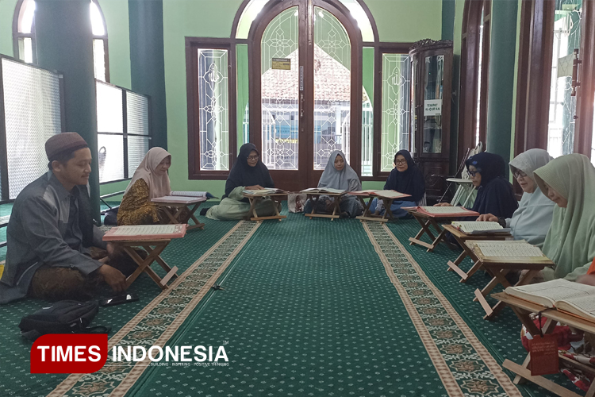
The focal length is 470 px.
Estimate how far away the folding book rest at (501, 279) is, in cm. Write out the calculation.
Opposite edges: (483, 318), (550, 260)
Physical size ≈ 42.8 cm
Apparent size = √((550 − 483)² + (318 − 260)²) = 89 px
Distance = focal length × physical size / apparent size = 470 × 42.8 / 89 = 226.0 cm
